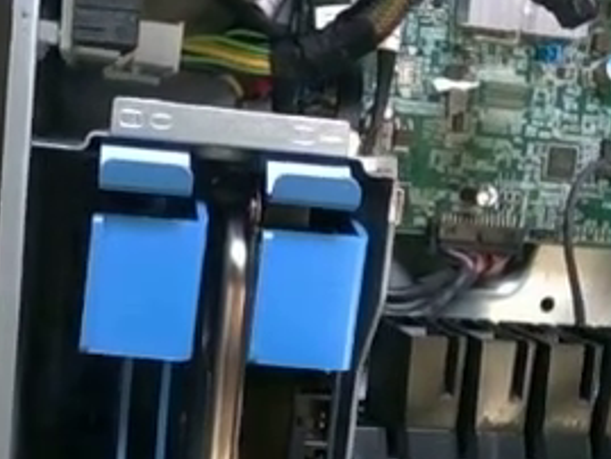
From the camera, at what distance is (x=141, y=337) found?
0.164 metres

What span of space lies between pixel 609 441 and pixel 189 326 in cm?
15.1

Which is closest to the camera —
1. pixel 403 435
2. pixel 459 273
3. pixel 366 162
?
pixel 366 162

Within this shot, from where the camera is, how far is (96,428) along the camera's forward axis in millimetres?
211

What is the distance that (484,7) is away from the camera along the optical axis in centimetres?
30.8

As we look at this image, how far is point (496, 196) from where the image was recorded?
1.069 ft

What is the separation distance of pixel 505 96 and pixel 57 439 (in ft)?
0.641

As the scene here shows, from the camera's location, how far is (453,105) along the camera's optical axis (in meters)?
0.317

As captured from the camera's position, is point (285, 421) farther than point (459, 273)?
No

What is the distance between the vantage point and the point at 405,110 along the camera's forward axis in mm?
315

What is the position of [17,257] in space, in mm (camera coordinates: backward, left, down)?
(-146, 48, 5)

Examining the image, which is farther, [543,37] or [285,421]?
[543,37]

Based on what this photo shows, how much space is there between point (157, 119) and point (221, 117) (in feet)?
0.038

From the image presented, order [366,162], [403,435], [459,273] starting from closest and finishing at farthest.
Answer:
1. [366,162]
2. [403,435]
3. [459,273]

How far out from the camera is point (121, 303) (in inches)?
6.39

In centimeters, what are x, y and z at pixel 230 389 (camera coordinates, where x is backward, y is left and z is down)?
(-17.6, 1.5, 3.2)

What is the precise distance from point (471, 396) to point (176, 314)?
0.380ft

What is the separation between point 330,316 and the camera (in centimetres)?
17.2

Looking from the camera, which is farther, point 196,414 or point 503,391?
point 503,391

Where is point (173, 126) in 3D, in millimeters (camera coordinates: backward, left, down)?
(-161, 24, -19)

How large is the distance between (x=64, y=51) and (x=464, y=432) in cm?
15.3

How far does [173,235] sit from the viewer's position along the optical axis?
16.4cm
